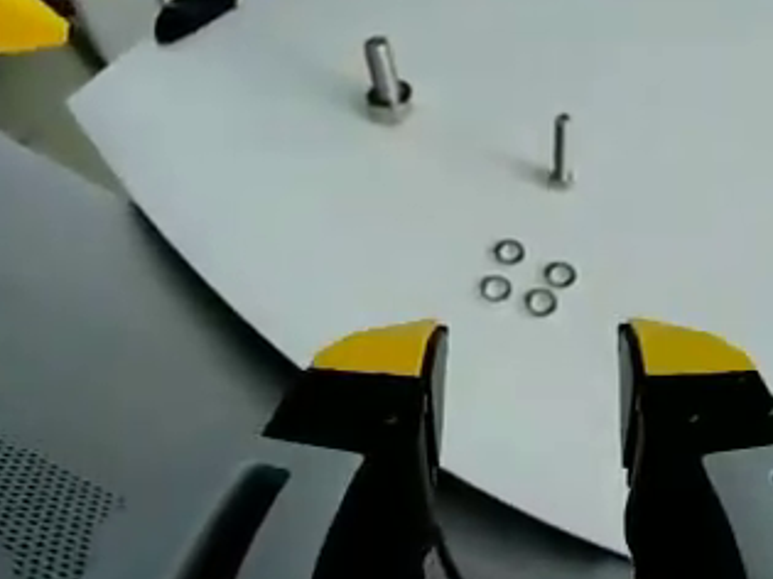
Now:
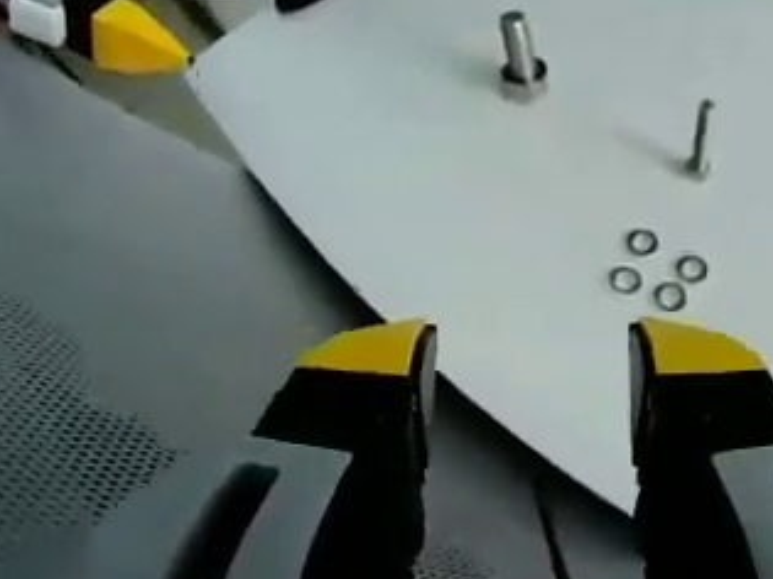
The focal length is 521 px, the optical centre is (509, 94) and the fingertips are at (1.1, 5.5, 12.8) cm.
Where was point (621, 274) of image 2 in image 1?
[491, 282]
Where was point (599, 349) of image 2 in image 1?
[477, 356]
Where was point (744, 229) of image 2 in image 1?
[614, 234]
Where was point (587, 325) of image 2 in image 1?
[466, 332]
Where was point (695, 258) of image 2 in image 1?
[563, 265]
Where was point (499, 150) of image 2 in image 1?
[368, 171]
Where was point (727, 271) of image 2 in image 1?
[596, 273]
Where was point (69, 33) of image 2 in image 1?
out of view
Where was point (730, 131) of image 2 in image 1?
[593, 143]
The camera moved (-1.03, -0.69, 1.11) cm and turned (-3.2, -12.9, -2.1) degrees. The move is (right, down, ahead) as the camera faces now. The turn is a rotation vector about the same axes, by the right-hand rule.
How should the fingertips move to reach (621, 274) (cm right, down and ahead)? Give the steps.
Same point in image 1: (491, 282)
Lens distortion: too large to triangulate
Estimated depth ≈ 27.3 cm
Right of the camera ≈ 6.3 cm
Down from the camera ≈ 10.0 cm
Offset = (right, down, depth) - fingertips = (6.3, 10.0, 27.3) - (1.1, 5.5, 12.8) = (5.2, 4.5, 14.5) cm
Is that point where the fingertips would close? no
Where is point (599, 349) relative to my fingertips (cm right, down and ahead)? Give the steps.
Same point in image 1: (477, 356)
Lens distortion: large, but it has little effect on this depth
Without the rotation = (477, 356) rotated by (3.2, 12.9, 2.1) degrees = (585, 324)
Disparity in y = 324 - 349 = -25 px
Pixels from centre = 324 - 94 = 230 px
Depth = (focal length × move down - pixels from centre × move ahead) / disparity = (521 × (-0.69) - 230 × 1.11) / (-25) = (-359.49 - 255.3) / (-25) = -614.79 / (-25) = 24.6 cm
Right of the camera ≈ 4.7 cm
Down from the camera ≈ 13.3 cm
Offset = (right, down, depth) - fingertips = (4.7, 13.3, 24.6) - (1.1, 5.5, 12.8) = (3.6, 7.8, 11.8) cm
Is that point where the fingertips would close? no
